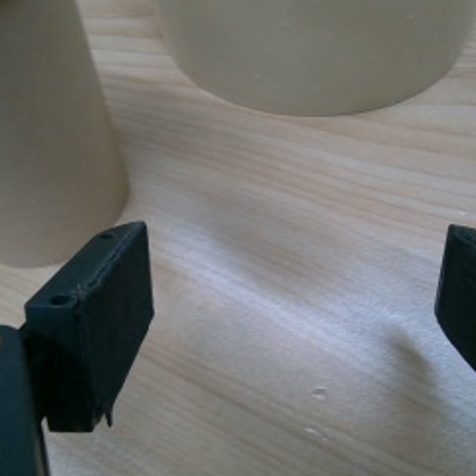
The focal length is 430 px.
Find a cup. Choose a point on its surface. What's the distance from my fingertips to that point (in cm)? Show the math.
Where the fingertips would meet: at (293, 262), depth ≈ 11.2 cm
Cup: at (290, 56), depth ≈ 14.2 cm
Forward = object depth - fingertip depth = 14.2 - 11.2 = 3.0 cm
Right of the fingertips ≈ 0.2 cm
Down from the fingertips ≈ -6.6 cm
Straight-line distance = √(forward² + right² + down²) = √(3.0² + 0.2² + (-6.6)²) = 7.3 cm
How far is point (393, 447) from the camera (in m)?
0.10
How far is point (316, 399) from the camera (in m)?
0.11
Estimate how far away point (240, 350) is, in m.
0.12
